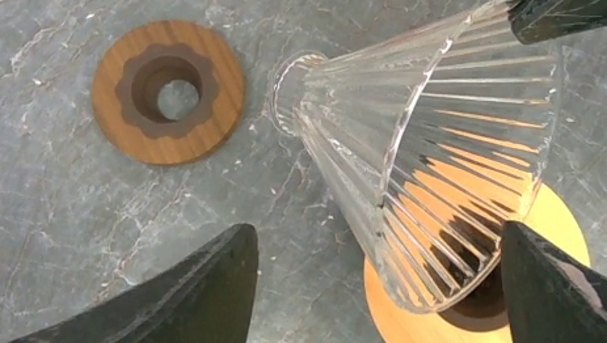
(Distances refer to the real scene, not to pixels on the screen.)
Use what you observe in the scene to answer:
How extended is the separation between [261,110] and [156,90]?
0.07 metres

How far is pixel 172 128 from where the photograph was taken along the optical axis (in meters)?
0.39

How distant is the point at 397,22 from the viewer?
0.41 m

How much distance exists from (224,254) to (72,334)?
0.04 meters

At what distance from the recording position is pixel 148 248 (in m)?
0.40

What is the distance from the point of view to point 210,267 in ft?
0.37

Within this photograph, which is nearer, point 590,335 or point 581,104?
point 590,335

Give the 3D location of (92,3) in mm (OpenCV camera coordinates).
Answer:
(-151, -123, 434)

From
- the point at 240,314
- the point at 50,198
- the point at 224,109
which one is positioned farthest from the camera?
the point at 50,198

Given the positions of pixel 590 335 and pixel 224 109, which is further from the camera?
pixel 224 109

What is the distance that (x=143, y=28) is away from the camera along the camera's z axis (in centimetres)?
39.9

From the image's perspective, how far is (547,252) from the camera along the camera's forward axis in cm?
11.3

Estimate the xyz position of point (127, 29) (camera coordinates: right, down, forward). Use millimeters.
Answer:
(-124, -103, 429)

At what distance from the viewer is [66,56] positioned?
429 mm

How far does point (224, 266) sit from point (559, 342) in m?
0.07

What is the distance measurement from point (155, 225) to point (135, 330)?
1.074ft

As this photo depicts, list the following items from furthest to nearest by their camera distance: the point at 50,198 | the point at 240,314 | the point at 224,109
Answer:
1. the point at 50,198
2. the point at 224,109
3. the point at 240,314

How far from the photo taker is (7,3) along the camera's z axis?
0.44 m

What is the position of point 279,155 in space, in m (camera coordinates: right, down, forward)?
(-0.015, -0.012, 0.404)

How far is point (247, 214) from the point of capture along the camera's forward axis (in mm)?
399

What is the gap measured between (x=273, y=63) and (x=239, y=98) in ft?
0.15

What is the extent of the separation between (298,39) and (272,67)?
28mm

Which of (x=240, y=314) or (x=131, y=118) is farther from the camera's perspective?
(x=131, y=118)
